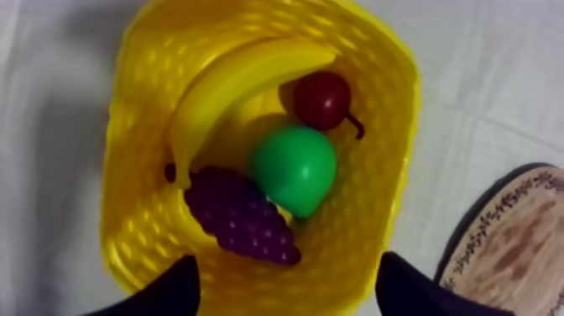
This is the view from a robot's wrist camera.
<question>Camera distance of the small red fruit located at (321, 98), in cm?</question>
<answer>The camera is 24.6 centimetres from the small red fruit located at (321, 98).</answer>
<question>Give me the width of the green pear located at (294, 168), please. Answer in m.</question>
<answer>About 0.066 metres across.</answer>
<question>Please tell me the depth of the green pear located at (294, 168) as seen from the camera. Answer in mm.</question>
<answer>Somewhere near 240 millimetres.</answer>
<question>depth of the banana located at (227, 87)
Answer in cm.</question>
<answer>Its depth is about 23.9 centimetres.</answer>
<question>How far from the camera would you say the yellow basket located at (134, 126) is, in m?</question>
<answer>Its depth is about 0.193 metres.</answer>
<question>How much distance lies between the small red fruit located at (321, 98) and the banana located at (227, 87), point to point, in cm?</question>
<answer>The distance is about 7.1 centimetres.</answer>
